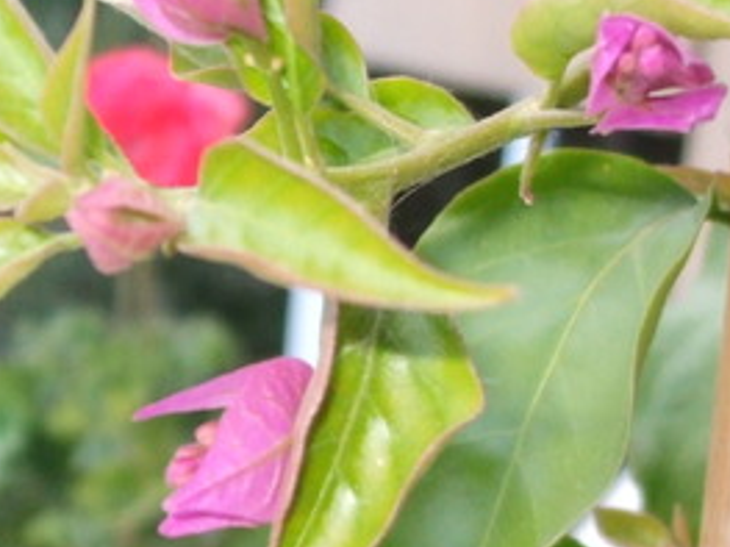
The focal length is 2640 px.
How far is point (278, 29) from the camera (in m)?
0.390
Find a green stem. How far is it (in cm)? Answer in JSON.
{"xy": [459, 145], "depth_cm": 38.9}
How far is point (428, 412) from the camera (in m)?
0.375
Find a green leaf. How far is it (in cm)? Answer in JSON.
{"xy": [528, 406], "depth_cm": 41.3}
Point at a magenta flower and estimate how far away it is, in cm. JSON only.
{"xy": [234, 448], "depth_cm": 38.6}
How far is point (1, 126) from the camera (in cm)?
39.2
